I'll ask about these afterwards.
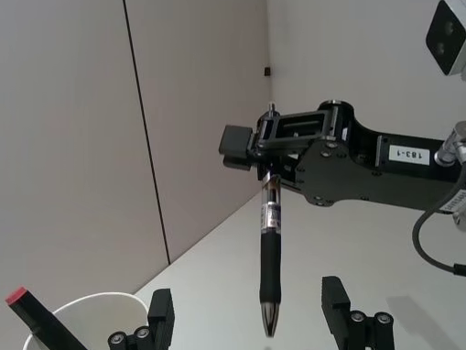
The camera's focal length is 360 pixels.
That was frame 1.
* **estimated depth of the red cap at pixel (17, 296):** 26 centimetres
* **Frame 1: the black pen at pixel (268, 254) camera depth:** 19 centimetres
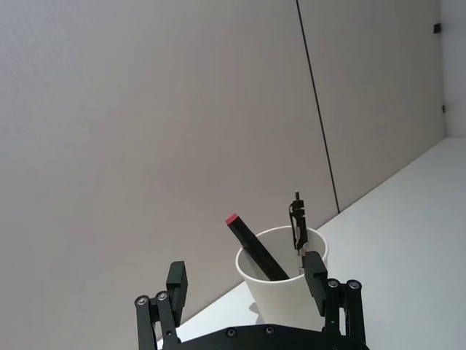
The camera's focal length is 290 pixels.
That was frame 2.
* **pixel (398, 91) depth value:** 58 centimetres
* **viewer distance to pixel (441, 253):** 37 centimetres
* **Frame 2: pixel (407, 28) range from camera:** 57 centimetres
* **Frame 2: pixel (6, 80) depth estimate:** 26 centimetres
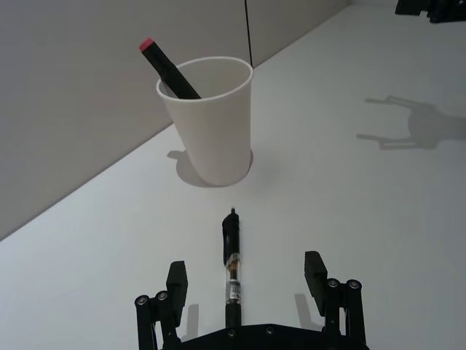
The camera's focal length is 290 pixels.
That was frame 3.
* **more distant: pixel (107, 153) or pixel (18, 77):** pixel (107, 153)
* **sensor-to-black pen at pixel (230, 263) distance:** 24 centimetres
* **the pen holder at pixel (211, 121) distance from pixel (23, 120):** 20 centimetres
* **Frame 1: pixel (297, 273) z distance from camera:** 52 centimetres
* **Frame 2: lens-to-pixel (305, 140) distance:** 47 centimetres
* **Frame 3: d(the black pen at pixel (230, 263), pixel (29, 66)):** 27 centimetres
